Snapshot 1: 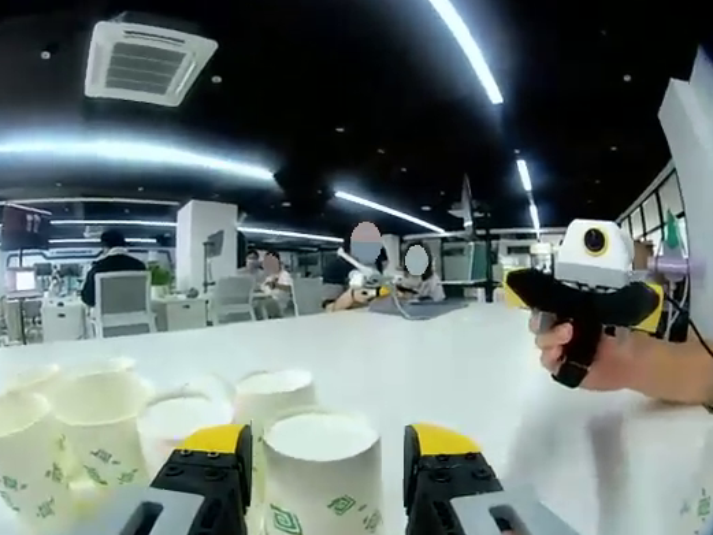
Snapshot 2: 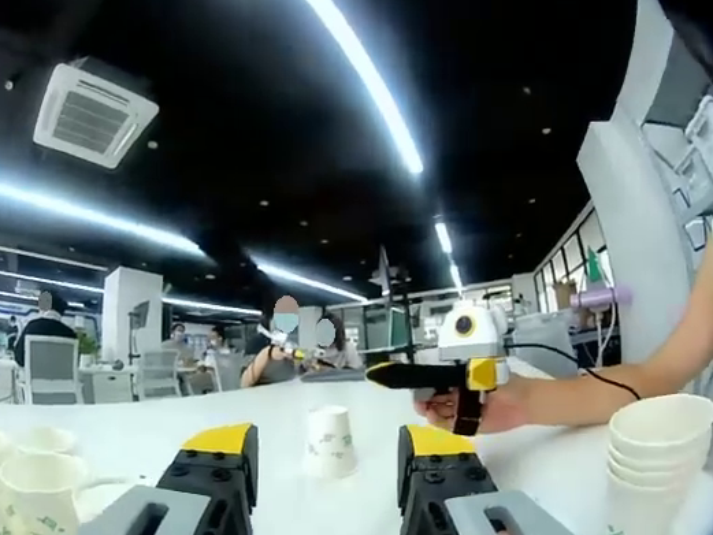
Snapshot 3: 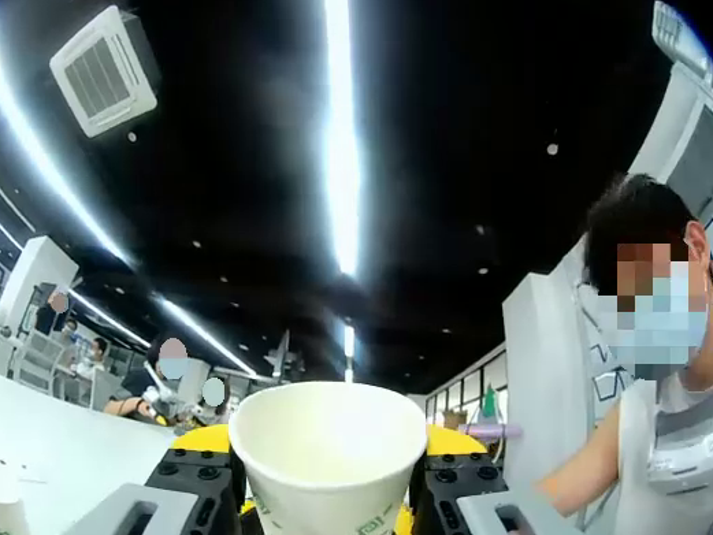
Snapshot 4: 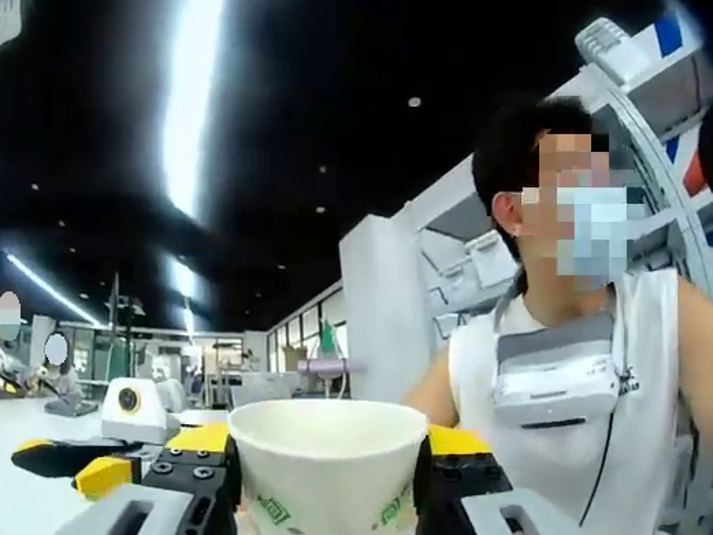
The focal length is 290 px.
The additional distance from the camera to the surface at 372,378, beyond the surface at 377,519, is 2.9 m.
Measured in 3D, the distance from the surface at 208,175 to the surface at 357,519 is 2.8 m.
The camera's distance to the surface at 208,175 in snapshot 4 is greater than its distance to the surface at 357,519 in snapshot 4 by 2.3 m.
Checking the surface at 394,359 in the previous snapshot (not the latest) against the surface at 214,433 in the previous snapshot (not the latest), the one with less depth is the surface at 214,433 in the previous snapshot (not the latest).
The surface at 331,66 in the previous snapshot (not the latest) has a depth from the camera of 1.4 m.
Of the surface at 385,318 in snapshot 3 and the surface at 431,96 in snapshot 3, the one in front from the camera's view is the surface at 431,96 in snapshot 3.
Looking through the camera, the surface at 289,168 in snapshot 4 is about 2.5 m away.
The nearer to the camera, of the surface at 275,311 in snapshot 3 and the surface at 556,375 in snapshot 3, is the surface at 556,375 in snapshot 3.
